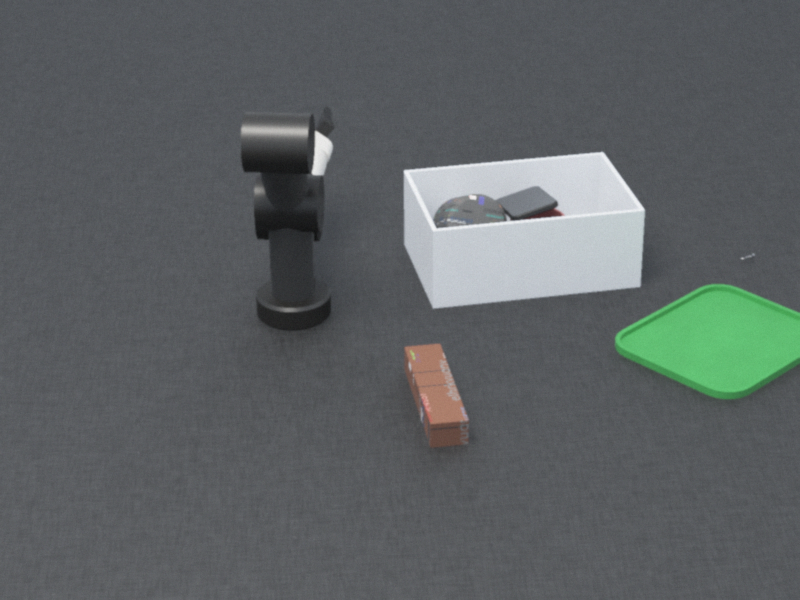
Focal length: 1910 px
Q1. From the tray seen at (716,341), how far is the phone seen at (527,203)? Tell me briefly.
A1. Straight line: 0.34 m.

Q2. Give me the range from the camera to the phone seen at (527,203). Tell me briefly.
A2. Looks like 2.69 m.

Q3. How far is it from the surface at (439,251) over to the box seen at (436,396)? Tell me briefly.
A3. Looks like 0.30 m.

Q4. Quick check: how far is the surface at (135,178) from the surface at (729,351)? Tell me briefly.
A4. ~1.03 m

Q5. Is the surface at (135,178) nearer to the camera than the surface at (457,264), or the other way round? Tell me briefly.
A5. Looks like the surface at (457,264).

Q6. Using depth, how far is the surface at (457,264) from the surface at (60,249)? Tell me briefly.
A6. Straight line: 0.61 m.

